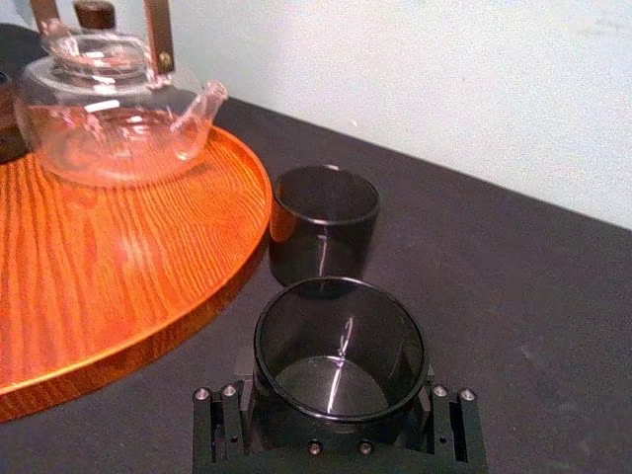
range to point 464,82: 14.4 inches
point 207,105 behind point 39,291 (depth): 2.3 inches
distance from camera to point 568,342: 9.2 inches
nearer of point 276,66 and point 615,163: point 615,163
point 353,54 distance from viewpoint: 16.1 inches
Distance (point 353,54, point 568,342): 13.1 inches
